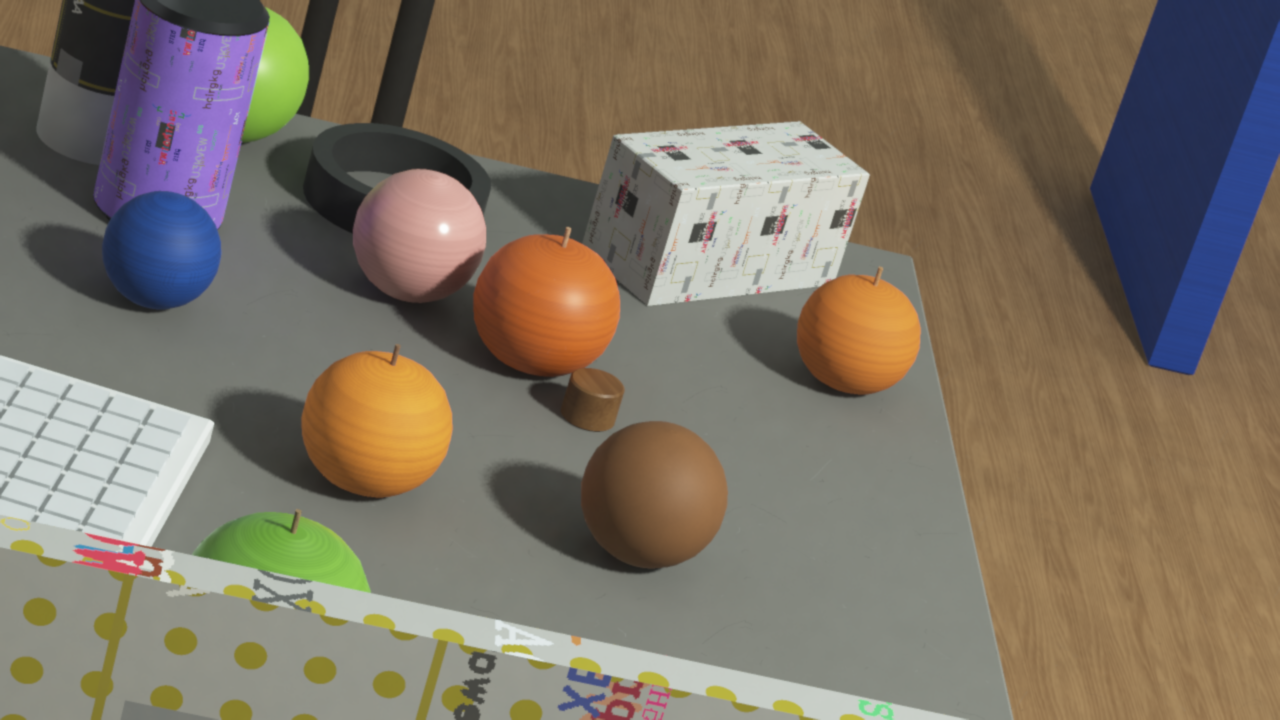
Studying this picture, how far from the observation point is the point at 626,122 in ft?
11.84

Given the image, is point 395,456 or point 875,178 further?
point 875,178

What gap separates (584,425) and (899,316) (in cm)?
18.8

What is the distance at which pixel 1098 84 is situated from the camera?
13.378 ft

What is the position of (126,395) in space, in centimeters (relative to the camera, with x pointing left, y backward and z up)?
(23.1, -155.8, -1.6)

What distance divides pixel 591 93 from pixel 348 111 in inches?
12.43

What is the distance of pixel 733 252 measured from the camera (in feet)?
6.00

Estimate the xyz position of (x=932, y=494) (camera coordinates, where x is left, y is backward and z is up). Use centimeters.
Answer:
(-14.5, -171.1, -6.7)

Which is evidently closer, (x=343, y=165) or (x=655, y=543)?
(x=655, y=543)

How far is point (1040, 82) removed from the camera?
158.76 inches

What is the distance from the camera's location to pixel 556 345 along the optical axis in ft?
5.50

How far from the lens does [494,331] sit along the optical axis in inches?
66.22

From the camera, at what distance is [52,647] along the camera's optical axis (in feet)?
3.82

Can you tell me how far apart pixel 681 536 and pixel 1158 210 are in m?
2.04

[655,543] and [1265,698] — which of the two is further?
[1265,698]

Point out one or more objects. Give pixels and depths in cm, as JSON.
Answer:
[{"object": "ball", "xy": [419, 236], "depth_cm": 170.1}]

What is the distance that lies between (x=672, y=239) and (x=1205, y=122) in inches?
67.38

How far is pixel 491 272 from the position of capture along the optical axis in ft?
5.53
